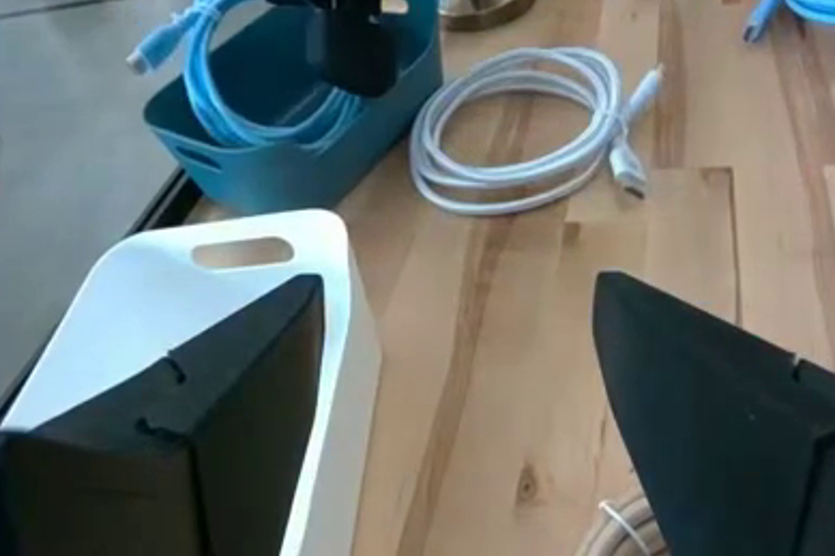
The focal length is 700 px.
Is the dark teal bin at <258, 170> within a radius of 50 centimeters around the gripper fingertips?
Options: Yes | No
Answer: Yes
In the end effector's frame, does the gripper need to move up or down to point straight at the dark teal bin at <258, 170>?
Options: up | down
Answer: down
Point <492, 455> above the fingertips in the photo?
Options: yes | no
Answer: no
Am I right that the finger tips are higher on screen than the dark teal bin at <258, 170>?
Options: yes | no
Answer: no
